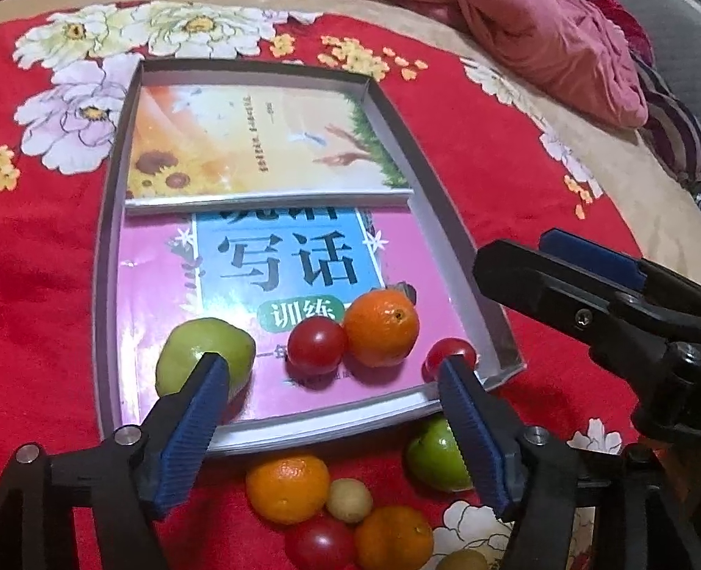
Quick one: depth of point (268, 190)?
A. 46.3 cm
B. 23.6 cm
B
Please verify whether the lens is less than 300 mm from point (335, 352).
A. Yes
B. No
A
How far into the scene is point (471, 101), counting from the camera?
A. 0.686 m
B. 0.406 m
B
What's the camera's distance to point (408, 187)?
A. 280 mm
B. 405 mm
A
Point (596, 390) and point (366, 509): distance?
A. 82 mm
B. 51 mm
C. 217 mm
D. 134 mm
C
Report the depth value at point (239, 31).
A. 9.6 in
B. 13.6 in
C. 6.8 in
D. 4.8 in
B
